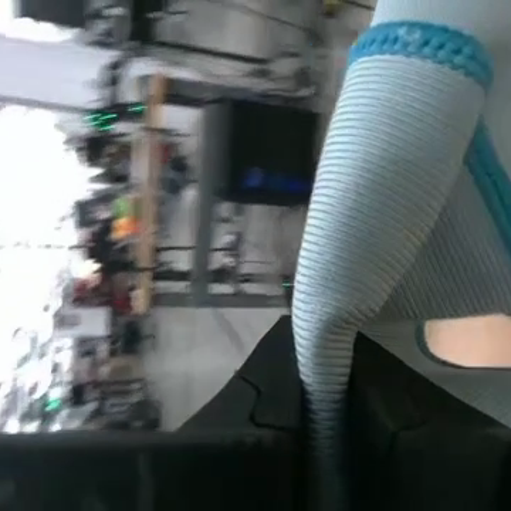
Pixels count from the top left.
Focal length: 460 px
How big is the gap between the gripper tips and the light blue towel near (325, 372)?
2.9 cm

